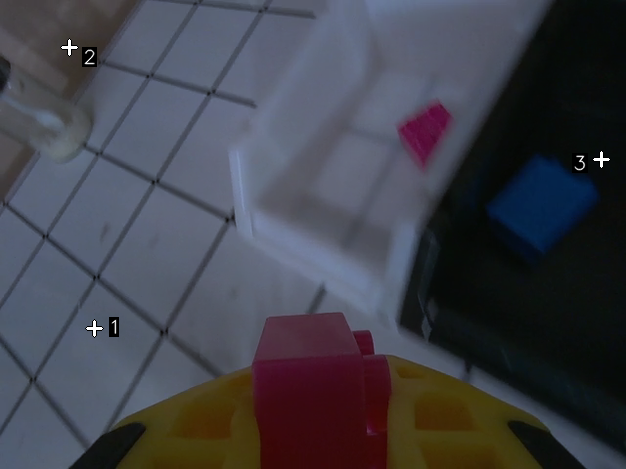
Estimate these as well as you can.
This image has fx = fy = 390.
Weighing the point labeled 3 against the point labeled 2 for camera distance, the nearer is the point labeled 3.
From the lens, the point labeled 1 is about 32.3cm away.
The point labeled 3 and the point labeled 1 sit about 38.2cm from each other.
